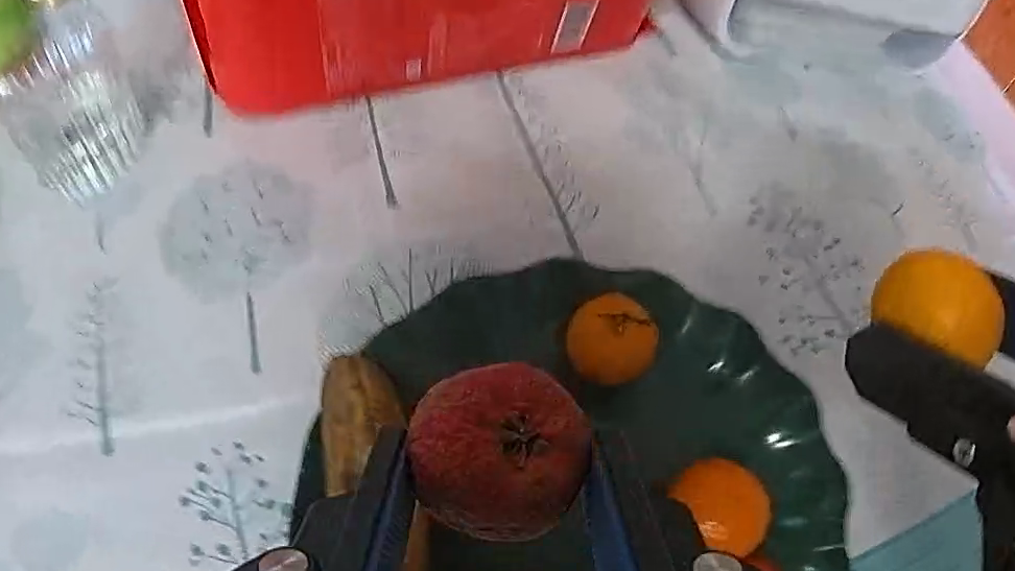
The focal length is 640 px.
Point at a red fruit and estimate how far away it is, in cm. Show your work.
Location: (495, 442)
Endpoints: (407, 451), (589, 451)
Apparent size = 589 - 407 = 182 px
Actual size ≈ 3.2 cm
Depth = focal length * actual size / apparent size = 640 * 3.2 / 182 = 11.3 cm
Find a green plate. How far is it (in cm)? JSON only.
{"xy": [715, 395], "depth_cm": 28.7}
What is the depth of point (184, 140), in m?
0.35
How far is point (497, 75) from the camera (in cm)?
39.3
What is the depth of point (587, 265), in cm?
29.8
